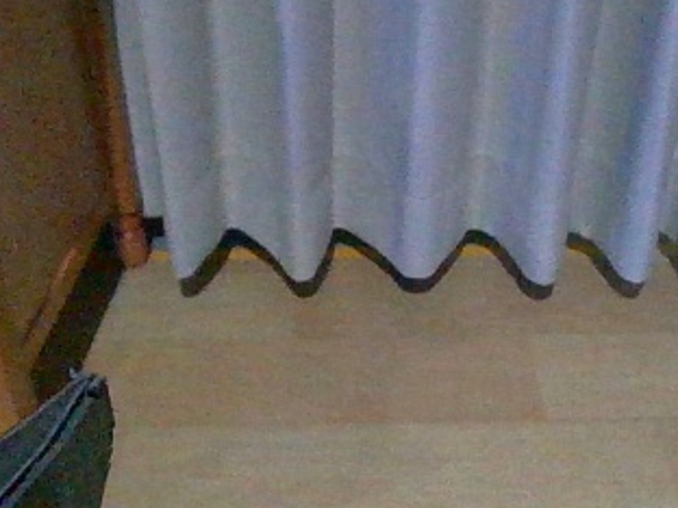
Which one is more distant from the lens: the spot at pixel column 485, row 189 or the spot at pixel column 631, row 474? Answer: The spot at pixel column 485, row 189.
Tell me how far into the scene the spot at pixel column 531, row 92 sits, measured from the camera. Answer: 0.843 meters.
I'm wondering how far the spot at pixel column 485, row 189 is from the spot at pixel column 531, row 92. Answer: My estimate is 0.130 meters.
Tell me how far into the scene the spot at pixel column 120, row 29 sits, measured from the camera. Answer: Close to 0.861 meters.
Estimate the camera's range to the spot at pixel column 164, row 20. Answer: Estimated at 0.815 meters.
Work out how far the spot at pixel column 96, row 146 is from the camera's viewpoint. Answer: Around 0.885 meters.
